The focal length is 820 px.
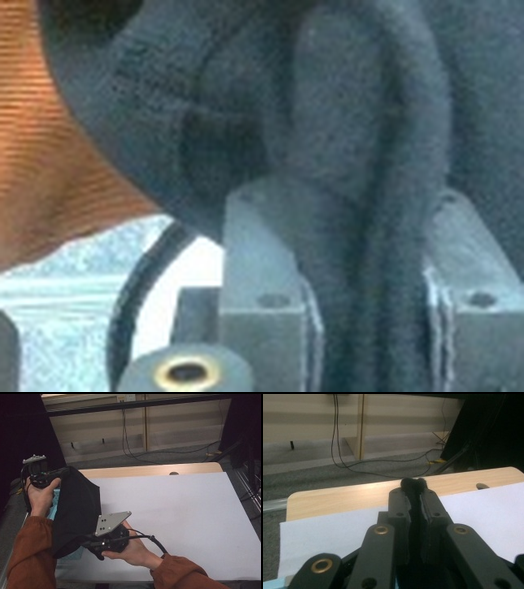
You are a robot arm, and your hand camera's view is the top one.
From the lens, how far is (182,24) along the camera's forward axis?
0.119 m

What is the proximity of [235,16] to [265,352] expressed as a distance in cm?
5.7

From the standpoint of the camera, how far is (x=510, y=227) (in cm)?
13.1

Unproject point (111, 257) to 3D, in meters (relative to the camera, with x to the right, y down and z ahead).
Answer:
(-0.257, 0.106, 1.403)

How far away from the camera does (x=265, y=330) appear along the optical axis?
78 mm

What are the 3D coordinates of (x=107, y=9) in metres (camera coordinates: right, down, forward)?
(-0.025, -0.031, 0.135)

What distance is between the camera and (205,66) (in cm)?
12.1

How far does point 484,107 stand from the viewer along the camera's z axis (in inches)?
5.00

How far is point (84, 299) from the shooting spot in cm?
133.1

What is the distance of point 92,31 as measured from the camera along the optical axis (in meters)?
0.136

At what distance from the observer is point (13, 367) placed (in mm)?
285

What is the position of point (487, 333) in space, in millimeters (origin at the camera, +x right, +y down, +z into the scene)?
(21, 13, 77)

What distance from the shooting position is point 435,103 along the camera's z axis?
9.2 cm

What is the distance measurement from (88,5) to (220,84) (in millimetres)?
30
